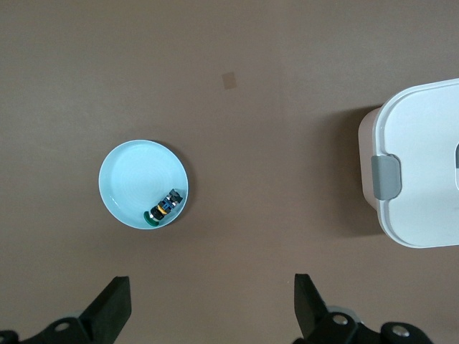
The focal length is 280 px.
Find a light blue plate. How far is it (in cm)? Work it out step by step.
Location: (139, 172)
Endpoints: (99, 184), (188, 184)
Apparent size = 188 - 99 = 89 px
Real size ~ 18.6 cm
Depth = focal length * real size / apparent size = 280 * 18.6 / 89 = 58.5 cm
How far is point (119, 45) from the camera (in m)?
0.533
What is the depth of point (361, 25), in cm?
49.8
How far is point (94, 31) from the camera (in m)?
0.532
